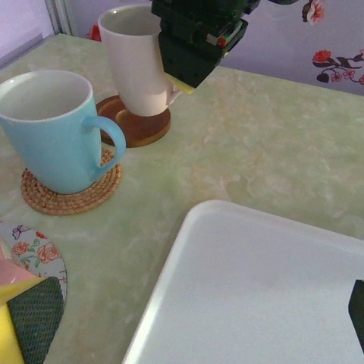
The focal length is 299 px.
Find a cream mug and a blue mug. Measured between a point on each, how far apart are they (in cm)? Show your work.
Cream mug: pixel (136, 68), depth ≈ 30.0 cm
Blue mug: pixel (50, 129), depth ≈ 23.9 cm
Difference across the image ≈ 9.2 cm
Depth difference = 30.0 - 23.9 = 6.1 cm
Total distance = √(difference across the image² + depth difference²) = √(9.2² + 6.1²) = 11.0 cm
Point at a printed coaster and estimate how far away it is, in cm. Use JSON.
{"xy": [35, 257], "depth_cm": 27.1}
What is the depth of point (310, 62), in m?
0.57
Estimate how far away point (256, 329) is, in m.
0.24
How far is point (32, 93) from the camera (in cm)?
28.1
